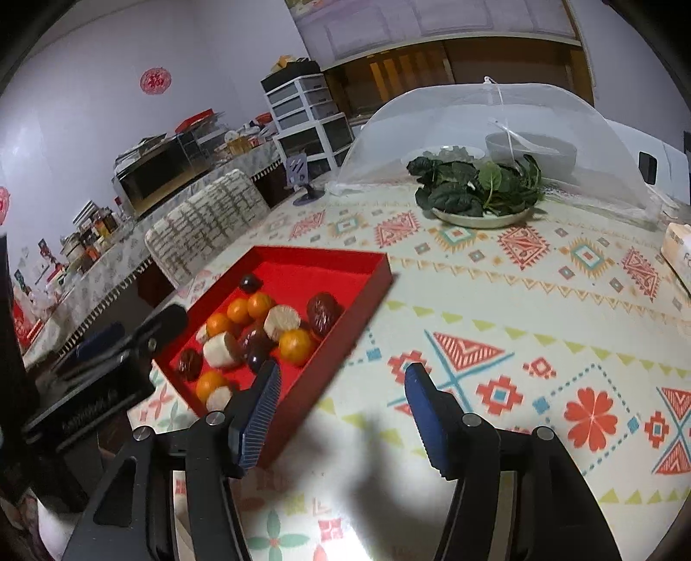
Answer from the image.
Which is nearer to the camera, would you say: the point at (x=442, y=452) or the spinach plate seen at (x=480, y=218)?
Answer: Pretty sure it's the point at (x=442, y=452).
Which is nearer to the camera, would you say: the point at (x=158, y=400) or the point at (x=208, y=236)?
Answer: Pretty sure it's the point at (x=158, y=400).
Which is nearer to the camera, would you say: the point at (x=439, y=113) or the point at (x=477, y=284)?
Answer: Pretty sure it's the point at (x=477, y=284).
